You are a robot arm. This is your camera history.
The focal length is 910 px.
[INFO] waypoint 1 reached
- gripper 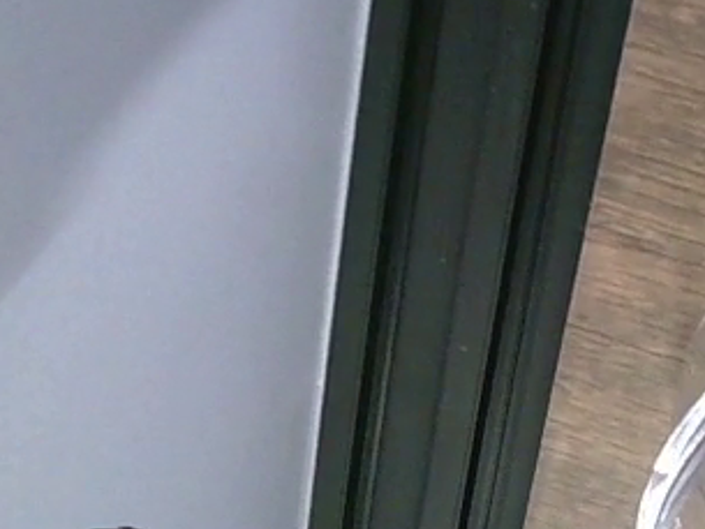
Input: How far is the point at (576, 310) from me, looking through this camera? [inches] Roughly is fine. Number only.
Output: 7
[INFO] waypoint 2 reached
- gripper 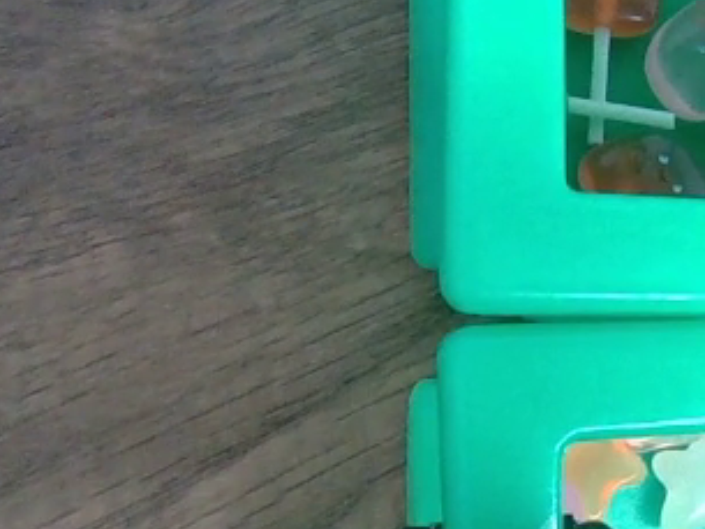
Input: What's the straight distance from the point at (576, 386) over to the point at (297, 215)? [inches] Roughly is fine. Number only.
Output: 3
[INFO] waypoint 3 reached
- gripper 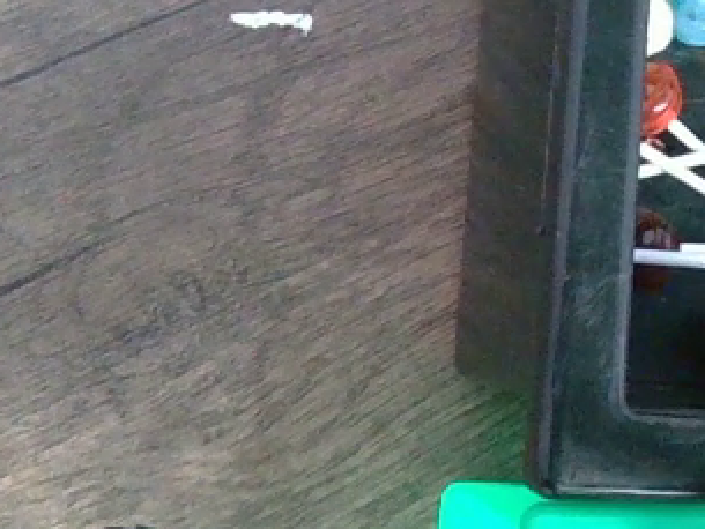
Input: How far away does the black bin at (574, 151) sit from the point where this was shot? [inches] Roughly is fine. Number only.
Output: 4
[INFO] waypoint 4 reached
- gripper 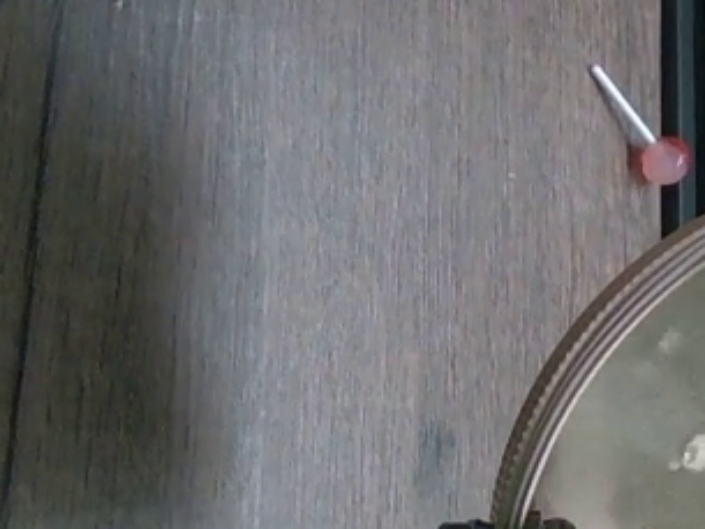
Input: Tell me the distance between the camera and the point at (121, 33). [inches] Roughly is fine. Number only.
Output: 7
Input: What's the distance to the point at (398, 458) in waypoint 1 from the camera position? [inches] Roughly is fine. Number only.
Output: 8
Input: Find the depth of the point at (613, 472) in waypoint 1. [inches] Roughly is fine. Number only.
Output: 7
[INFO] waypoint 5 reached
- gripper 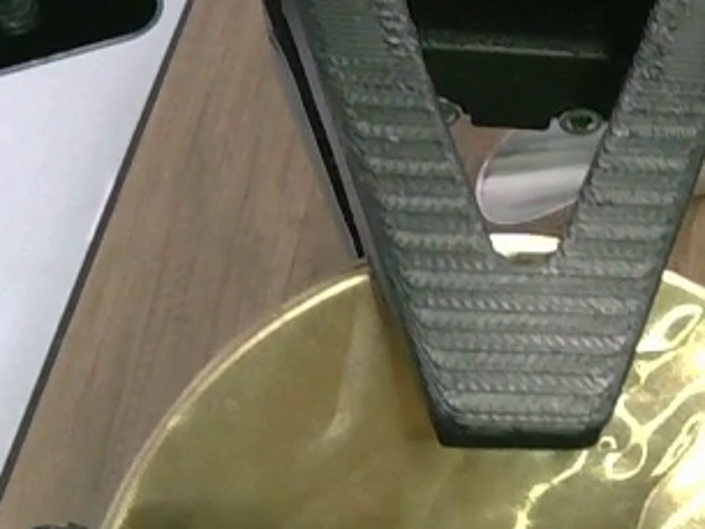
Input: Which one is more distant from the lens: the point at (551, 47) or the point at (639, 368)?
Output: point at (551, 47)
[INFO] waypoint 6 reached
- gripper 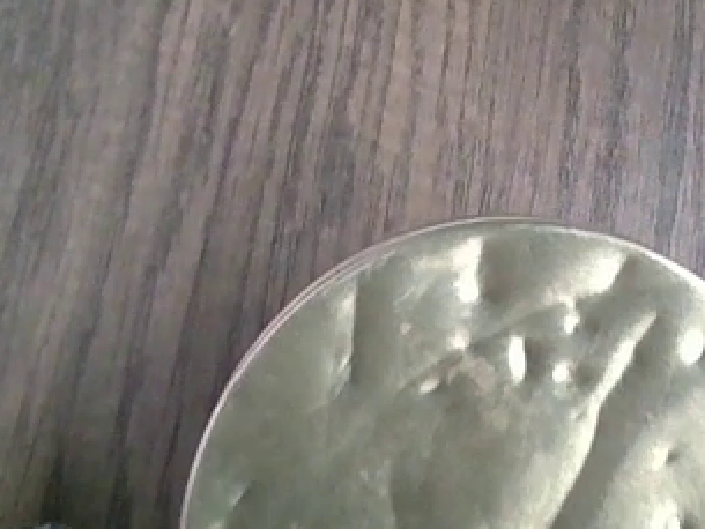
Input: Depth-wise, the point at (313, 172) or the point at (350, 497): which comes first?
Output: point at (350, 497)
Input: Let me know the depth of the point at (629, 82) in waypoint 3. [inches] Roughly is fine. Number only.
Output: 4
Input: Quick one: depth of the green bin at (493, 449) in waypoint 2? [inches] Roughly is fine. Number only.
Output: 3
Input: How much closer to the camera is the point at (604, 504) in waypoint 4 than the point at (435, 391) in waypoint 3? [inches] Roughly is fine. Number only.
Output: 3
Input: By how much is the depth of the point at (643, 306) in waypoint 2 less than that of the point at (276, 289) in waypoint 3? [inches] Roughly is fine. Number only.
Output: 4
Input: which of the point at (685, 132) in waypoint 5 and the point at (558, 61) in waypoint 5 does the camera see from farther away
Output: point at (558, 61) in waypoint 5
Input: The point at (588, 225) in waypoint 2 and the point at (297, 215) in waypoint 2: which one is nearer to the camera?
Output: point at (588, 225) in waypoint 2
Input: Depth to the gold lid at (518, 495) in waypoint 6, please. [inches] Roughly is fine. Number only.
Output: 4
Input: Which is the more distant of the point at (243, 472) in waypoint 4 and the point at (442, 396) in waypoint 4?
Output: point at (442, 396) in waypoint 4
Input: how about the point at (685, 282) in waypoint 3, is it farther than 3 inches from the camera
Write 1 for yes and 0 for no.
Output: 1
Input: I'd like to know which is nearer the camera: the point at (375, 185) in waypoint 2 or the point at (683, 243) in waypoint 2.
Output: point at (683, 243) in waypoint 2
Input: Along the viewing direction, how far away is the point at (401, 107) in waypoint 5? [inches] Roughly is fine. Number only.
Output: 3
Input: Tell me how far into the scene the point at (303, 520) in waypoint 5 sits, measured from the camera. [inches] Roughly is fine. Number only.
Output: 3
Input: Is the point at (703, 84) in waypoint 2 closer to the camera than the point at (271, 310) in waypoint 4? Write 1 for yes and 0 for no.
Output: 1
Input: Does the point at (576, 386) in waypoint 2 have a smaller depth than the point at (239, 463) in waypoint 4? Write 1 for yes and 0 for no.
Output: 1
